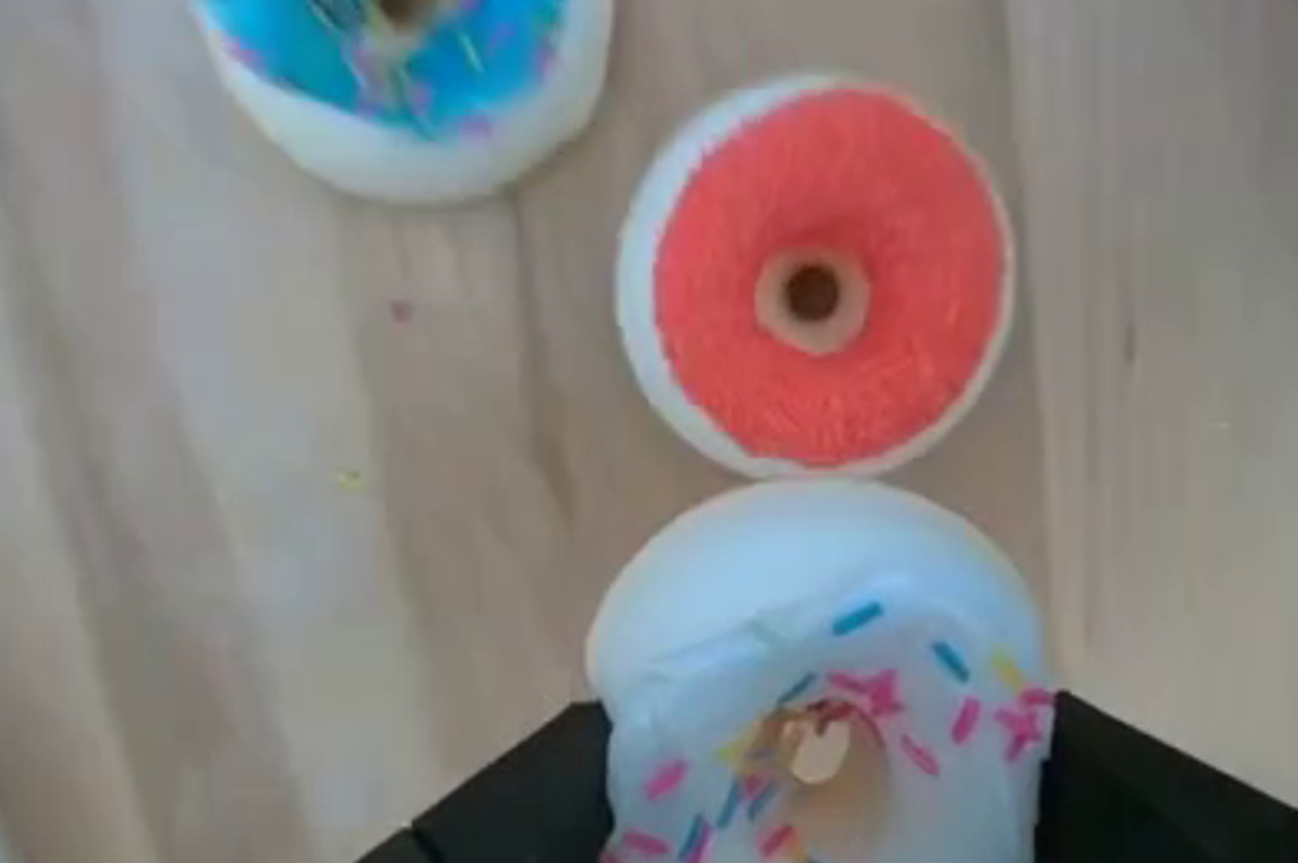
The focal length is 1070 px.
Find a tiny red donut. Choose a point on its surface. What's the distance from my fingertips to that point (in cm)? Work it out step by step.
Where the fingertips would meet: pixel (809, 720), depth ≈ 11.0 cm
Tiny red donut: pixel (838, 179), depth ≈ 12.5 cm
Forward = object depth − fingertip depth = 12.5 − 11.0 = 1.5 cm
Right of the fingertips ≈ 0.5 cm
Down from the fingertips ≈ -6.1 cm
Distance = √(forward² + right² + down²) = √(1.5² + 0.5² + (-6.1)²) = 6.3 cm
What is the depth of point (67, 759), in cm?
15.9
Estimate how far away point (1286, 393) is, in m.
0.15
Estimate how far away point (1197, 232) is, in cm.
14.7
